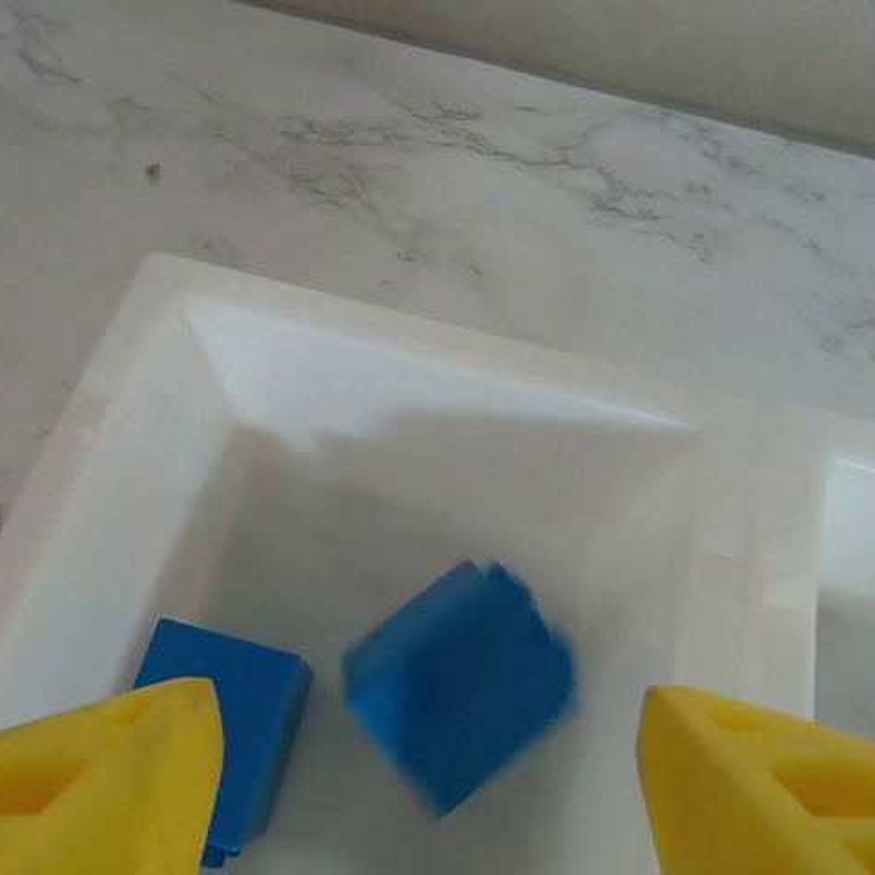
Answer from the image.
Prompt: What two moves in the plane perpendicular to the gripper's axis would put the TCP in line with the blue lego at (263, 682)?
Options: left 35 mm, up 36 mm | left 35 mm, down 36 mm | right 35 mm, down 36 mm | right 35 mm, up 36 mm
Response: left 35 mm, down 36 mm

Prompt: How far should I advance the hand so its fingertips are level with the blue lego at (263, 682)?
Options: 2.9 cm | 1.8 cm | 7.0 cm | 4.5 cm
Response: 4.5 cm

